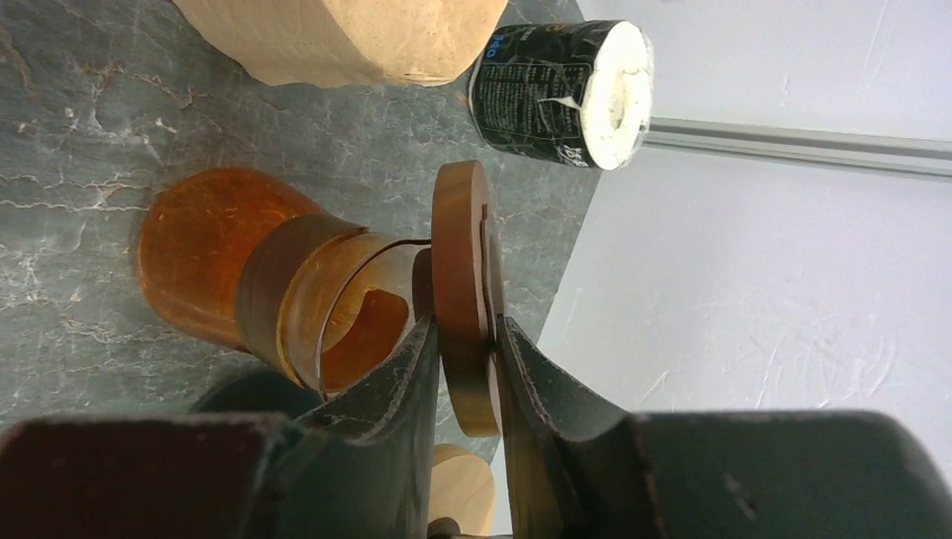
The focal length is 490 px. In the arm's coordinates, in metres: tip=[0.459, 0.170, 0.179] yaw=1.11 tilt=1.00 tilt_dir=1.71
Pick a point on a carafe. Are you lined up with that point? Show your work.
Carafe: pixel (213, 270)
Where the gripper would land, going straight down: (224, 236)
Error right in the picture ~ -0.011 m
Error up in the picture ~ -0.012 m
Picture right, in the arm's axes = (cos(yaw), sin(yaw)) = (cos(1.11), sin(1.11)) = (0.445, 0.896)
Picture up, in the arm's axes = (-sin(yaw), cos(yaw)) = (-0.896, 0.445)
Move = error right * picture right + error up * picture up = -0.011 * (0.445, 0.896) + (-0.012) * (-0.896, 0.445) = (0.006, -0.015) m
Target = tip + move = (0.459, 0.170) + (0.006, -0.015) = (0.465, 0.155) m
Distance to move = sqrt(0.006**2 + (-0.015)**2) = 0.016 m
Lined up (within 0.02 m)? 0.016 < 0.02, so yes
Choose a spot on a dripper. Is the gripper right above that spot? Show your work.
Dripper: pixel (458, 225)
Where the gripper would land, going straight down: (224, 236)
Error right in the picture ~ -0.008 m, ignoring height (the point only appears right of the landing spot because of the viewpoint)
Error up in the picture ~ 0.035 m
Picture right, in the arm's axes = (cos(yaw), sin(yaw)) = (cos(1.11), sin(1.11)) = (0.445, 0.896)
Picture up, in the arm's axes = (-sin(yaw), cos(yaw)) = (-0.896, 0.445)
Move = error right * picture right + error up * picture up = -0.008 * (0.445, 0.896) + 0.035 * (-0.896, 0.445) = (-0.035, 0.008) m
Target = tip + move = (0.459, 0.170) + (-0.035, 0.008) = (0.424, 0.178) m
Distance to move = sqrt((-0.035)**2 + 0.008**2) = 0.036 m
Lined up (within 0.02 m)? 0.036 >= 0.02, so no
